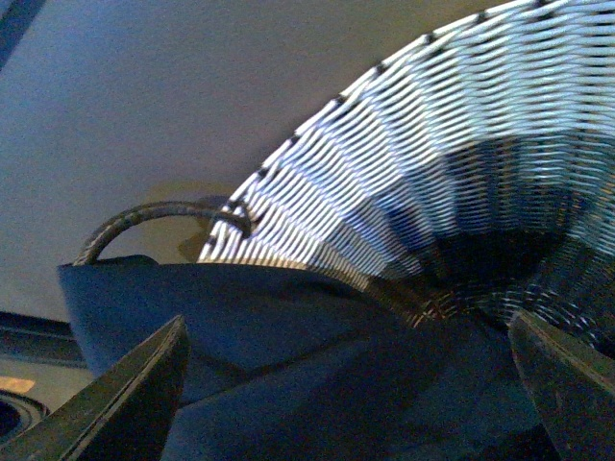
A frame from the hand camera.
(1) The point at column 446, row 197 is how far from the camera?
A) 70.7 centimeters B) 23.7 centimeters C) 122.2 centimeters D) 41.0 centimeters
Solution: D) 41.0 centimeters
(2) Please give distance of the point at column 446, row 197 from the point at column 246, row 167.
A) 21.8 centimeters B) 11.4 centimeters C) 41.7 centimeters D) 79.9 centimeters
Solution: A) 21.8 centimeters
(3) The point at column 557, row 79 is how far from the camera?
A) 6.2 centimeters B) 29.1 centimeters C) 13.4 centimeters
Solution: B) 29.1 centimeters
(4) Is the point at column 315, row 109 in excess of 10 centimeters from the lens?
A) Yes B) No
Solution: A) Yes
